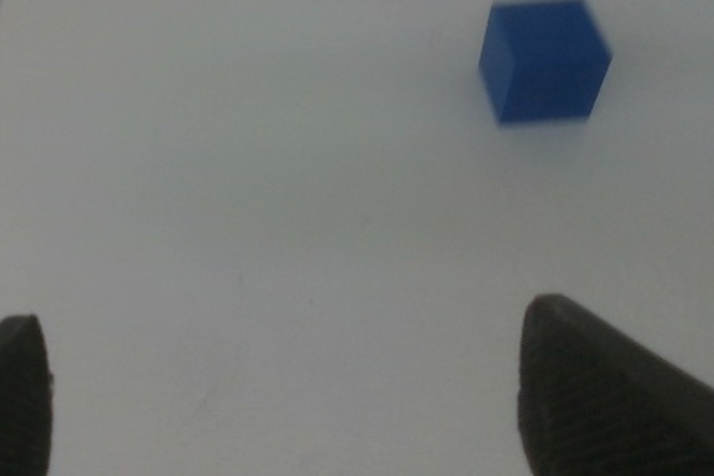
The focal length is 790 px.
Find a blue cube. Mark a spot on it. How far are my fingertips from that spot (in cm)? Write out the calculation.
Where the fingertips would meet: at (290, 367), depth ≈ 11.9 cm
Blue cube: at (548, 57), depth ≈ 41.0 cm
Forward = object depth - fingertip depth = 41.0 - 11.9 = 29.1 cm
Right of the fingertips ≈ 14.2 cm
Down from the fingertips ≈ -8.4 cm
Straight-line distance = sqrt(forward^2 + right^2 + down^2) = sqrt(29.1^2 + 14.2^2 + (-8.4)^2) = 33.5 cm
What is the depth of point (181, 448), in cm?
34.5
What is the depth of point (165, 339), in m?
0.38
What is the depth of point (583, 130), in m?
0.44
